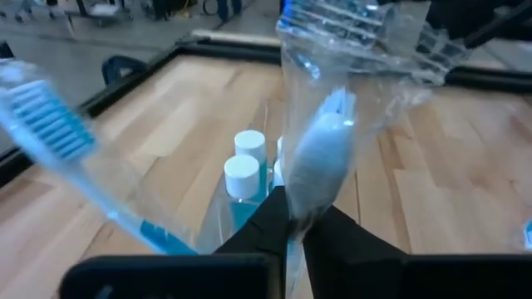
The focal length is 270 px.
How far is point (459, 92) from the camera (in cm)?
49.2
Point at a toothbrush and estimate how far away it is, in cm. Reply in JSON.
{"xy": [48, 131], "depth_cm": 8.4}
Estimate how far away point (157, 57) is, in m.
0.52
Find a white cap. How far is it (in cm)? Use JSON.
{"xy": [241, 167], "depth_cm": 17.0}
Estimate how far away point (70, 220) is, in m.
0.24
